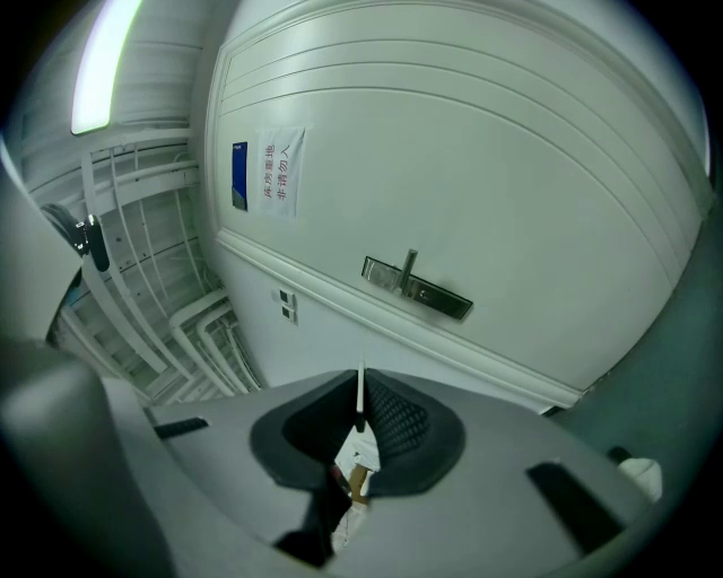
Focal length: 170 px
Please identify which of the surface at (247, 333) and the surface at (444, 329) is nearest the camera.
=> The surface at (444, 329).
At what distance from the camera does the surface at (349, 218) appear? In inches, please. Roughly is fine.
=> 18 in.
Where along the depth axis is the surface at (231, 160), counting from the camera? In inches, please. Roughly is fine.
=> 21 in.
If I'm looking through this camera, how far away is the surface at (227, 213)? In inches, please. Roughly is fine.
=> 28 in.
Please give distance of the surface at (493, 194) from the surface at (247, 333). In inches, please. Roughly is fine.
=> 72 in.
